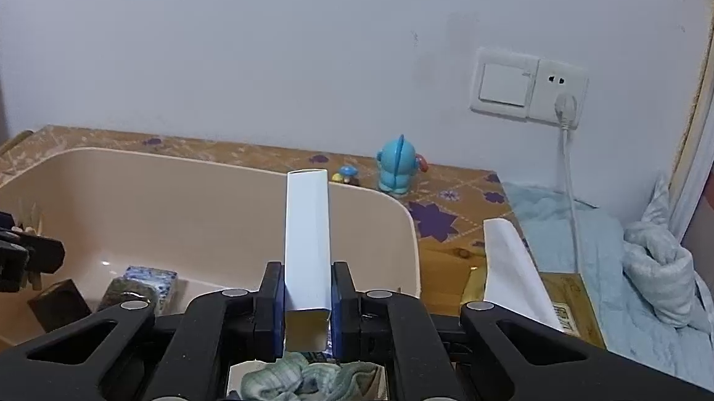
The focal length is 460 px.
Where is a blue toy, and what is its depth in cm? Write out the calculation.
Pixel: (399, 161)
Edges: (379, 152), (411, 180)
Span in pixels = √((411 − 379)² + (180 − 152)²) = 43 px
True span ≈ 5.3 cm
Depth = focal length × true span / span in pixels = 460 × 5.3 / 43 = 56.7 cm
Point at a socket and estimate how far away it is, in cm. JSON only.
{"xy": [557, 78], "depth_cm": 56.5}
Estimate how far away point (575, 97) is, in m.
0.572
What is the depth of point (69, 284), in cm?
30.9
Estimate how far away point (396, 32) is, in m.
0.576
